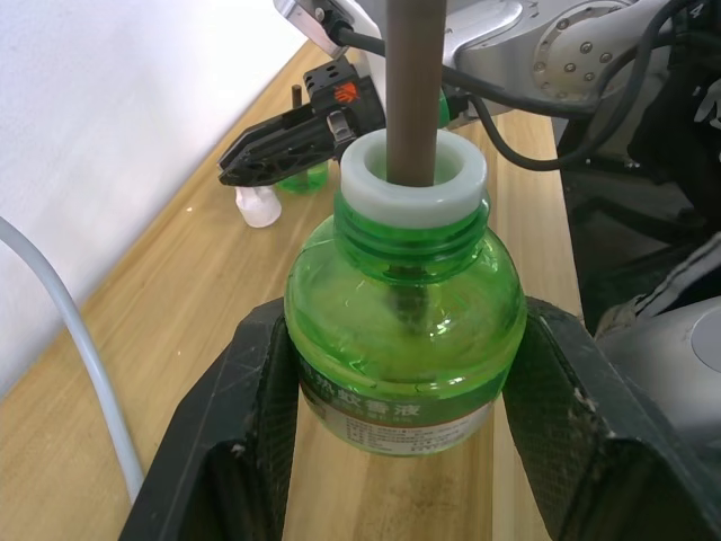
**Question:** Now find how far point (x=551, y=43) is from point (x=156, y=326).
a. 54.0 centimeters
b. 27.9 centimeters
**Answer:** b. 27.9 centimeters

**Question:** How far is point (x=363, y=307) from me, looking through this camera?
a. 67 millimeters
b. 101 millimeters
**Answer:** a. 67 millimeters

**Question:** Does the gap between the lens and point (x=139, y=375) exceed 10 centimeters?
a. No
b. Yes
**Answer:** b. Yes

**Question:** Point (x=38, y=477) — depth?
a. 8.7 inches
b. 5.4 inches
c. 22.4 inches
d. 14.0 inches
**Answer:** a. 8.7 inches

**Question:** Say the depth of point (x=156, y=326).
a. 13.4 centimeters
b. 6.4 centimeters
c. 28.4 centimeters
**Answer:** c. 28.4 centimeters

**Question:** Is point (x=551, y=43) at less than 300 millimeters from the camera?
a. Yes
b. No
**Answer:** a. Yes

